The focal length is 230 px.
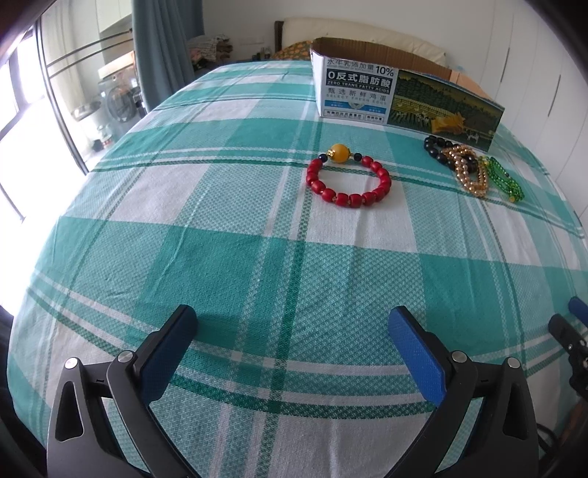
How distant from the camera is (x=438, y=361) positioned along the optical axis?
60mm

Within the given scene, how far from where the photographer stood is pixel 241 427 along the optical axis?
0.078 meters

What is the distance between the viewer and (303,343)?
10.4cm

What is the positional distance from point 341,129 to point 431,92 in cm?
13.0

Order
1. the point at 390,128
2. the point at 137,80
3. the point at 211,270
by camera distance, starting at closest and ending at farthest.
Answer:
the point at 211,270
the point at 390,128
the point at 137,80

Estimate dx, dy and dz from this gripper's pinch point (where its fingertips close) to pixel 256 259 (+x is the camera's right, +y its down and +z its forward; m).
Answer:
(-0.021, -0.026, 0.001)

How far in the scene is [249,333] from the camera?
0.106 m

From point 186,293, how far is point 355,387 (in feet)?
0.337

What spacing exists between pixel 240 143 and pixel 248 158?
32 millimetres

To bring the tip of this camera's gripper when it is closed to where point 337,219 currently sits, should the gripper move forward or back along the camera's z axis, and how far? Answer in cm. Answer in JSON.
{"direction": "forward", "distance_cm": 2.0}

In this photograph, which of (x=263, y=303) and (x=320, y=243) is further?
(x=320, y=243)

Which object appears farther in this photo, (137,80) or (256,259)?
(137,80)

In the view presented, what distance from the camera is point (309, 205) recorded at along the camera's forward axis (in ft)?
0.519

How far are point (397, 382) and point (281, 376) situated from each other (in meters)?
0.058

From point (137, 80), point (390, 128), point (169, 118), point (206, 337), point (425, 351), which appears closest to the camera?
point (425, 351)

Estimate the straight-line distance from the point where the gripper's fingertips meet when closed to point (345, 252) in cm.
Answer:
4.4

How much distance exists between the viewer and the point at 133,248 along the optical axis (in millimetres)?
136

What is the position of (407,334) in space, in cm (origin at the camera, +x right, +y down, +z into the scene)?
(5.1, 4.0, 8.5)

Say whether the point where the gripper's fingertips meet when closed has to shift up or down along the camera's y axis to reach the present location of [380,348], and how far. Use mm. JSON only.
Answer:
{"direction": "down", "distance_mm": 18}

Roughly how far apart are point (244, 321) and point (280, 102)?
0.291m

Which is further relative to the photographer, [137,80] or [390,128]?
[137,80]

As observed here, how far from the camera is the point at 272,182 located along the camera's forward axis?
0.563 ft

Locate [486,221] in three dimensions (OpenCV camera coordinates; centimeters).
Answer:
(18.1, -2.1, 15.3)

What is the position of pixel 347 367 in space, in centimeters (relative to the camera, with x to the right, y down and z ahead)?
(2.7, 6.0, 9.6)

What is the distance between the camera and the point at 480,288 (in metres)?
0.116

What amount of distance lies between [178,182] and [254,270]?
0.113 metres

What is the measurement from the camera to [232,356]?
9.9cm
